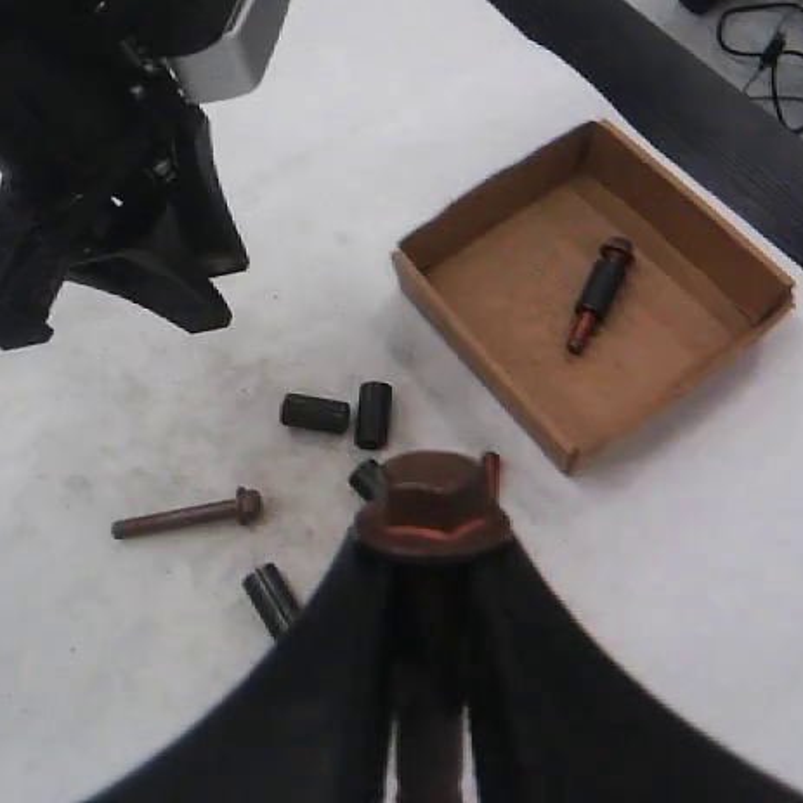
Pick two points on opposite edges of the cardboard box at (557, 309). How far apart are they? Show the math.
Physical span ≈ 15.8 cm
Edges: (481, 377), (691, 193)
Apparent span = √((691 − 481)² + (377 − 193)²) = 279 px
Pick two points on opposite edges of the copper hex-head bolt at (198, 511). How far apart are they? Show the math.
Physical span ≈ 7.3 cm
Edges: (118, 521), (261, 504)
Apparent span = √((261 − 118)² + (521 − 504)²) = 144 px
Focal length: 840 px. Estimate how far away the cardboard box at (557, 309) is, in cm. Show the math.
Distance = focal length × physical span / apparent span = 840 × 15.8 / 279 = 47.6 cm
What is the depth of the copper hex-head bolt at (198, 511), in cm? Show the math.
Distance = focal length × physical span / apparent span = 840 × 7.3 / 144 = 42.6 cm
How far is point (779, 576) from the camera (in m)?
0.42
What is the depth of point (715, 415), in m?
0.46
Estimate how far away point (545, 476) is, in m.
0.45
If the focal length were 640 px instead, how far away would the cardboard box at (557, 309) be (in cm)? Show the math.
Distance = focal length × physical span / apparent span = 640 × 15.8 / 279 = 36.2 cm
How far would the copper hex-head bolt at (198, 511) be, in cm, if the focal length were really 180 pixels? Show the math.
Distance = focal length × physical span / apparent span = 180 × 7.3 / 144 = 9.1 cm
